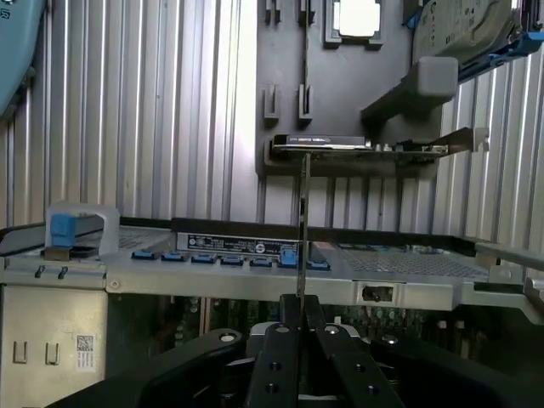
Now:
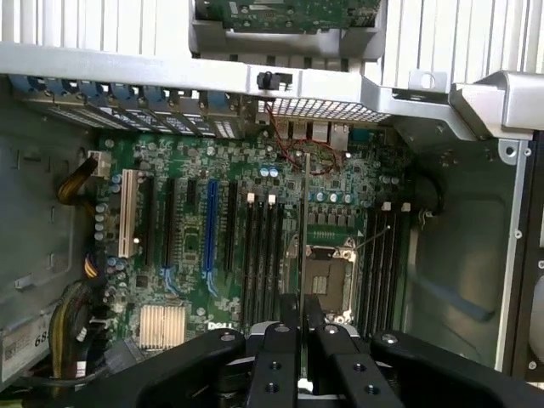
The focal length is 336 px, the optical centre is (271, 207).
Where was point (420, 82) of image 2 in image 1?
[498, 275]
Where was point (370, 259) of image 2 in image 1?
hidden
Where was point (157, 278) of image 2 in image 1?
hidden
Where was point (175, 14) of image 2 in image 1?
[242, 140]
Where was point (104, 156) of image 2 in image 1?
hidden
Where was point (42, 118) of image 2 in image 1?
hidden
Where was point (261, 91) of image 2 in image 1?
[364, 302]
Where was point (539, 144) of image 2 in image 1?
out of view
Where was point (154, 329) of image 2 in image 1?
out of view
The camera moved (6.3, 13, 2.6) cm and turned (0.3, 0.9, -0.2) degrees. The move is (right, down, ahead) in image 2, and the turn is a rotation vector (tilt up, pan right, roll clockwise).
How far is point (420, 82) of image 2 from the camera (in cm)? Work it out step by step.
In image 1: (498, 275)
Lens distortion: small
With the camera's turn undone = (498, 275) rotated by (-0.3, -0.9, 0.2) degrees = (490, 277)
Shift in y = 277 − 82 = 195 px
Pixels from centre = 277 − 207 = 70 px
Depth = (focal length × move down − pixels from centre × move ahead) ÷ shift = (336 × 13 − 70 × 2.6) ÷ 195 = (4368 − 182) ÷ 195 = 4186 ÷ 195 = 21.5 cm
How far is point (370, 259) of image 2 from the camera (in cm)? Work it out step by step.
In image 1: hidden, so can't triangulate
Depth ≈ 35.1 cm
